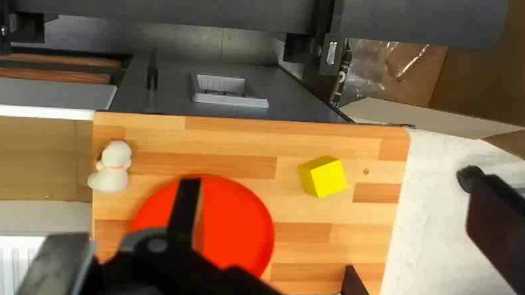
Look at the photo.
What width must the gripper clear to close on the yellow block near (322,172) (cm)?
5.2 cm.
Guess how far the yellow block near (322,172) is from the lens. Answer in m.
0.581 m.
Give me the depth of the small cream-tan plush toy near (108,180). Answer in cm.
53.4 cm.
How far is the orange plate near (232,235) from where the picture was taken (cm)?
61.7 cm.
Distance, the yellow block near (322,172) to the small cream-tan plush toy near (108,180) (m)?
0.244 m.
